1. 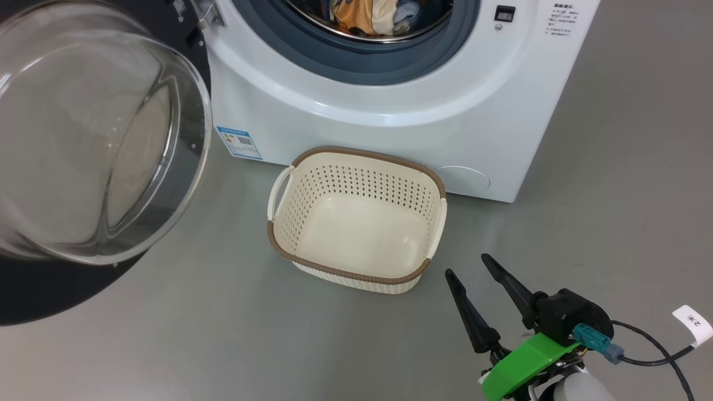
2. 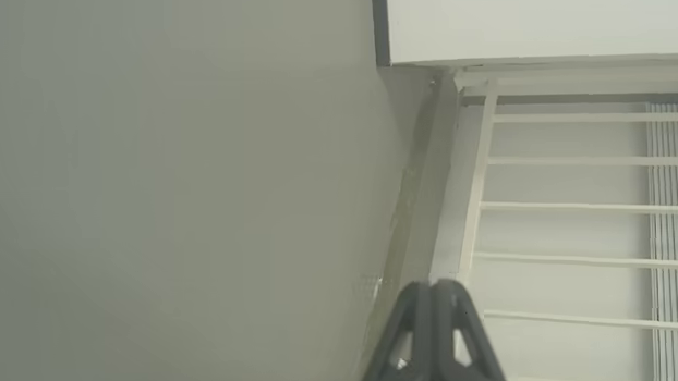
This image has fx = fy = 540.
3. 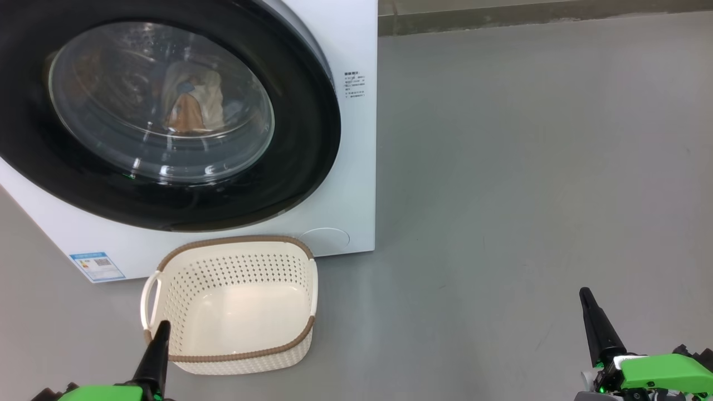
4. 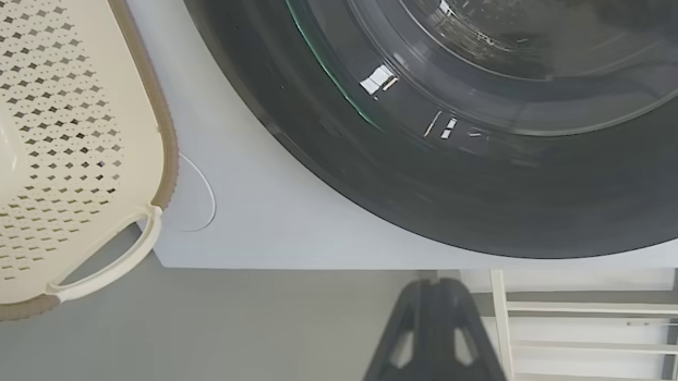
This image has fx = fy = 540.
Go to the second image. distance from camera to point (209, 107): 85.0 cm
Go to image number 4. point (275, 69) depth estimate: 37.2 cm
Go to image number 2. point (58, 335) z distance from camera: 63.6 cm
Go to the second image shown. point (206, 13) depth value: 84.7 cm
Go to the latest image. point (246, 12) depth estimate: 35.6 cm
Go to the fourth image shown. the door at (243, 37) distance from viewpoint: 36.4 cm
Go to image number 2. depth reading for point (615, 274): 129.3 cm
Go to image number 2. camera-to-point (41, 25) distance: 62.4 cm
